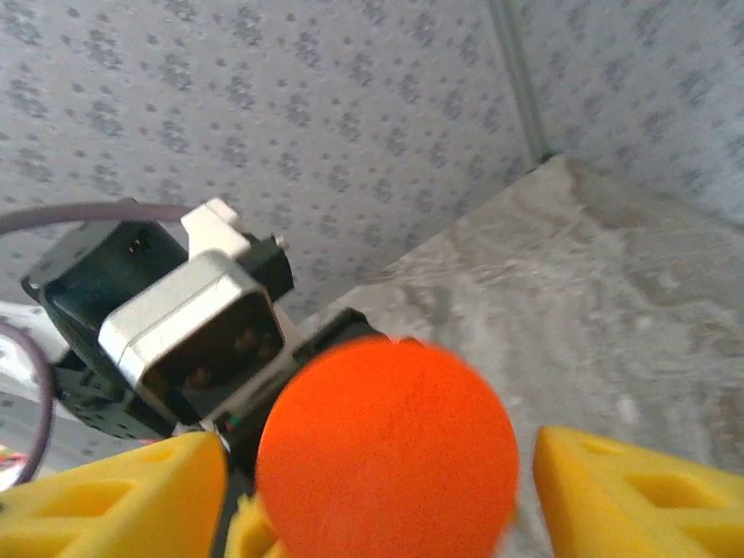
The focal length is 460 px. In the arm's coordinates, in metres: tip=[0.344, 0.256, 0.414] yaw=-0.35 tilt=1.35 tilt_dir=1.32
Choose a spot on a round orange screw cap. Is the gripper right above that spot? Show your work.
Round orange screw cap: at (388, 458)
Spot straight below the gripper: (378, 451)
Gap right in the picture: about 0.006 m
Gap up in the picture: about -0.008 m
Picture right, in the arm's axes = (cos(yaw), sin(yaw)) = (cos(-0.35), sin(-0.35)) = (0.939, -0.343)
Picture up, in the arm's axes = (-sin(yaw), cos(yaw)) = (0.343, 0.939)
Move = gap right * picture right + gap up * picture up = 0.006 * (0.939, -0.343) + (-0.008) * (0.343, 0.939) = (0.003, -0.010) m
Target = tip + move = (0.344, 0.256) + (0.003, -0.010) = (0.347, 0.246) m
Distance to move = sqrt(0.003^2 + (-0.010)^2) = 0.010 m
Lined up (within 0.02 m)? 0.010 < 0.02, so yes
